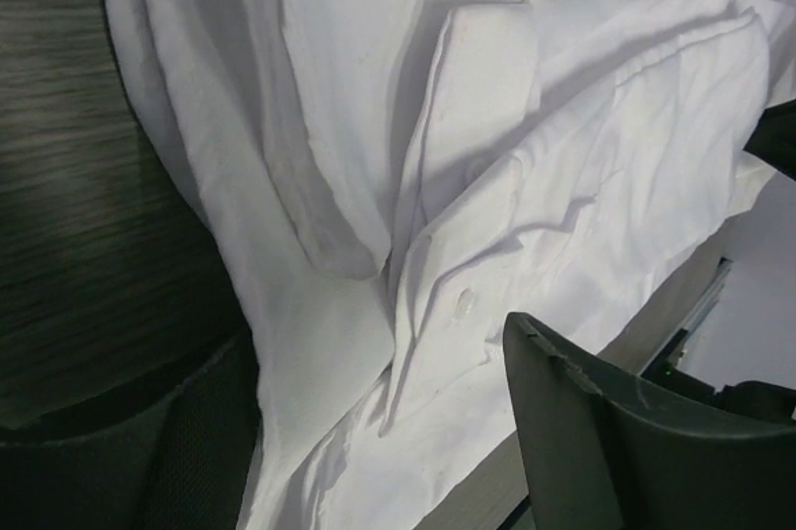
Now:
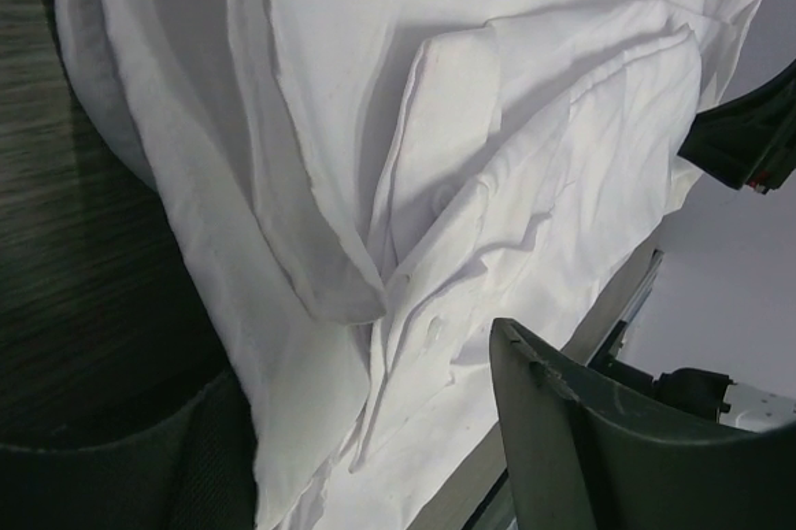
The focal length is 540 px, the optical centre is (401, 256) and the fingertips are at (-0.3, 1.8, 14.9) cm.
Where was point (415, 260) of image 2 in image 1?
[439, 224]
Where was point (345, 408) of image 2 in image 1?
[366, 363]
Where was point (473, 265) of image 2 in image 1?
[509, 241]
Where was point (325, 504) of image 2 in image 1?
[348, 458]
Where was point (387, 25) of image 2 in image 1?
out of view
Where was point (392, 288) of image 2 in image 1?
[416, 249]
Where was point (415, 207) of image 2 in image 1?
[448, 178]
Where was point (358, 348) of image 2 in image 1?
[382, 308]
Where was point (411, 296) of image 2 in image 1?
[439, 262]
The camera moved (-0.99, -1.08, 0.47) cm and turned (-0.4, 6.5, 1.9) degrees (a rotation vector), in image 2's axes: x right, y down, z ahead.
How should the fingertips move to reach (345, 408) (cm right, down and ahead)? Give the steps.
Match in image 1: (366, 363)
Lens distortion: small
With the camera's turn undone = (366, 363) rotated by (0.4, -6.5, -1.9) degrees = (307, 363)
Shift in y = 363 − 408 = -45 px
Pixels from centre = 363 − 256 = 107 px
Depth = (focal length × move down − pixels from centre × move ahead) ÷ shift = (540 × (-1.08) − 107 × 0.47) ÷ (-45) = (-583.2 − 50.29) ÷ (-45) = -633.49 ÷ (-45) = 14.1 cm
Right of the camera = (x − centre x) × depth ÷ focal length = (345 − 401) × 14.1 ÷ 540 = -1.5 cm
Down from the camera = (y − centre y) × depth ÷ focal length = (408 − 256) × 14.1 ÷ 540 = 4.0 cm
Offset = (right, down, depth) − fingertips = (-1.5, 4.0, 14.1) − (-0.3, 1.8, 14.9) = (-1.2, 2.2, -0.8) cm
If I closed now, would that point be between the fingertips? yes
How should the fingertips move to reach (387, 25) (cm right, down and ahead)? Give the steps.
Match in image 1: out of view, so can't triangulate
Depth by eye ≈ 13.0 cm
Right of the camera = (x − centre x) × depth ÷ focal length = (387 − 401) × 13.0 ÷ 540 = -0.3 cm
Down from the camera = (y − centre y) × depth ÷ focal length = (25 − 256) × 13.0 ÷ 540 = -5.6 cm
Offset = (right, down, depth) − fingertips = (-0.3, -5.6, 13.0) − (-0.3, 1.8, 14.9) = (0.0, -7.4, -1.9) cm
If I closed now, would that point be between the fingertips? no
